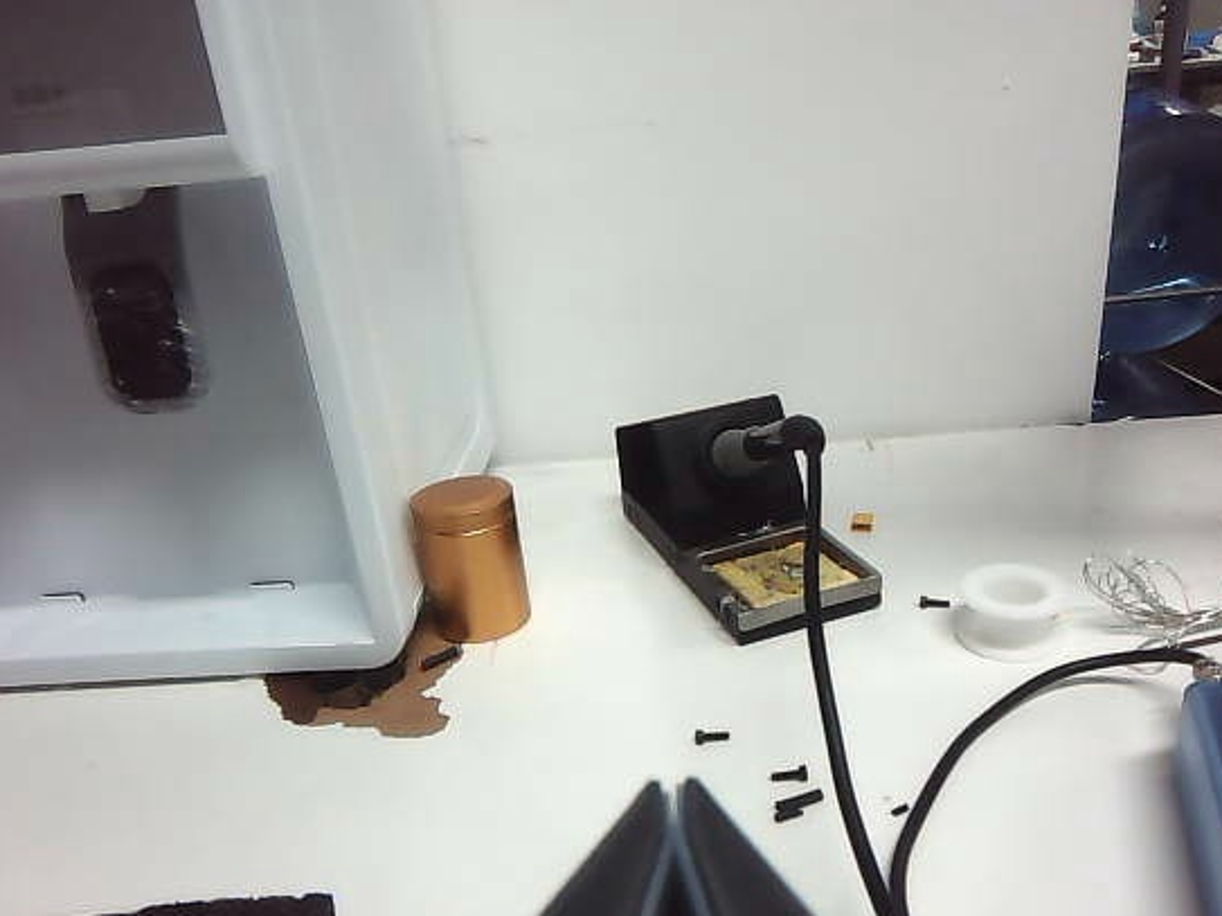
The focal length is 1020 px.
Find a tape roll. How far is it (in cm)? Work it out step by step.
Location: (1009, 608)
Edges: (1000, 657), (1013, 563)
Apparent size = sqrt((1013 - 1000)^2 + (657 - 563)^2) = 95 px
Physical size ≈ 4.3 cm
Distance = focal length * physical size / apparent size = 1020 * 4.3 / 95 = 46.2 cm
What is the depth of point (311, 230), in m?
0.371
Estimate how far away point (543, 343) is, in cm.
63.9
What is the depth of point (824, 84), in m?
0.576
